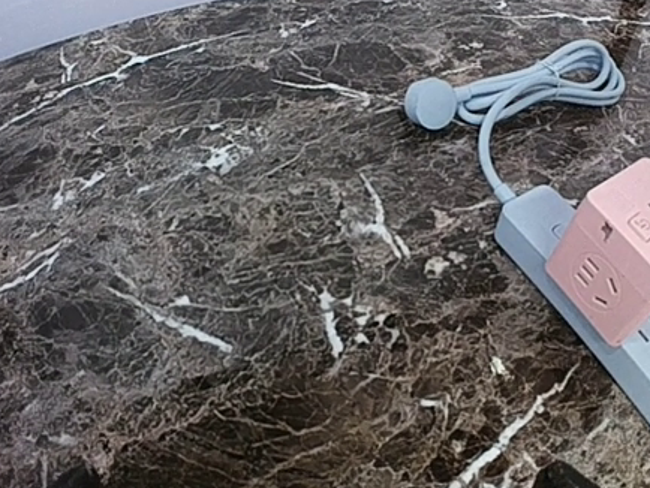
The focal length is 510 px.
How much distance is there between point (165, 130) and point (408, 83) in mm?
195

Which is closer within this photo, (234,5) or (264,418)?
(264,418)

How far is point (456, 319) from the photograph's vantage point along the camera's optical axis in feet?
0.890

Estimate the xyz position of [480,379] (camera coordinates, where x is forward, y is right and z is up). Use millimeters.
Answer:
(250, 79, -69)

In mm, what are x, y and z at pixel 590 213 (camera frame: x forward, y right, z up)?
(210, 119, 13)

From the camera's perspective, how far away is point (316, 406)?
0.242 meters

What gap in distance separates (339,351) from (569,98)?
0.286 meters

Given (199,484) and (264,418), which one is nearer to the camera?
(199,484)

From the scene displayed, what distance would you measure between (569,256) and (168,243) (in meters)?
0.224

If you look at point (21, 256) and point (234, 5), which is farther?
point (234, 5)

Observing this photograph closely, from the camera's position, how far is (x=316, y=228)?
30.8 cm

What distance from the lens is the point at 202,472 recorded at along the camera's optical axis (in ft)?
0.723

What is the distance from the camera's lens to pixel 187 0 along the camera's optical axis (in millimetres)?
503

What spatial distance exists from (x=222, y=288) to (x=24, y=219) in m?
0.156

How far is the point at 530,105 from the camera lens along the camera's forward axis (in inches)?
14.42

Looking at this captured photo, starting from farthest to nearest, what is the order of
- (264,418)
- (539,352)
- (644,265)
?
(539,352), (264,418), (644,265)

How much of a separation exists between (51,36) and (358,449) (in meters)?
0.506

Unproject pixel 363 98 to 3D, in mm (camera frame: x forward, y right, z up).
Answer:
(385, 30, 112)

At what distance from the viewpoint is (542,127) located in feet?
1.214

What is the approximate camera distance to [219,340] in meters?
0.262

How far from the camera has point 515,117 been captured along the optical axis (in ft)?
1.233

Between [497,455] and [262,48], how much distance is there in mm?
368

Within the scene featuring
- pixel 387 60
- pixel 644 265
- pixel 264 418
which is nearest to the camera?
pixel 644 265
